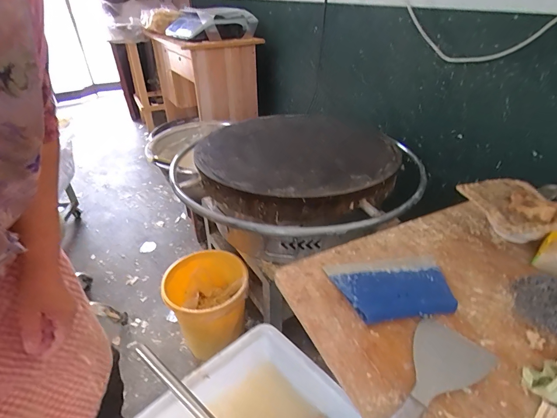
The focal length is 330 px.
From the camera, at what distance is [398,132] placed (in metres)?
1.264

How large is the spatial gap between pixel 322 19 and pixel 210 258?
122.4 centimetres

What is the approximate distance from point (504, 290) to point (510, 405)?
0.588 feet

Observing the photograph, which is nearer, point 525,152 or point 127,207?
point 525,152

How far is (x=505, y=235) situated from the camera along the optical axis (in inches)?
23.67

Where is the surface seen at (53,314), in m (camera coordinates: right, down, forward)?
(-0.294, 0.138, 0.428)

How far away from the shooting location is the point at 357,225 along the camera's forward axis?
693 millimetres

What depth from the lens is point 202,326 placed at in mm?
880

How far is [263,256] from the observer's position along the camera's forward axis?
86.6 cm

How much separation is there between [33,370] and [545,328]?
27.57 inches

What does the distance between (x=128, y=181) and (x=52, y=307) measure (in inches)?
66.41

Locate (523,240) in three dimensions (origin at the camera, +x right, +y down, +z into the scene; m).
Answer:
(0.436, 0.056, 0.585)

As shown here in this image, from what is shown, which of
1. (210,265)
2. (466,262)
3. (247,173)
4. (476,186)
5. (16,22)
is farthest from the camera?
(210,265)

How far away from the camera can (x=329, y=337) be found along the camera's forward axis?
454 mm

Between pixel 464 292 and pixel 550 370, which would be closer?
pixel 550 370

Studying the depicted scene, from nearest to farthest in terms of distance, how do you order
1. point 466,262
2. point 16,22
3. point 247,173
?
point 16,22 → point 466,262 → point 247,173

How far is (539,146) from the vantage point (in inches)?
33.96

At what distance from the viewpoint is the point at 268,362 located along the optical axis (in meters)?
0.631

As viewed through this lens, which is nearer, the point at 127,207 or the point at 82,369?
the point at 82,369

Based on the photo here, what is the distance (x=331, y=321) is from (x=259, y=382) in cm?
26.6

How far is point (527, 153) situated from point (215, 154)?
0.843 metres

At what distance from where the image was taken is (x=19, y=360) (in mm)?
446

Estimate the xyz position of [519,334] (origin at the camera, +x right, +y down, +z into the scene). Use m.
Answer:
(0.324, 0.169, 0.442)
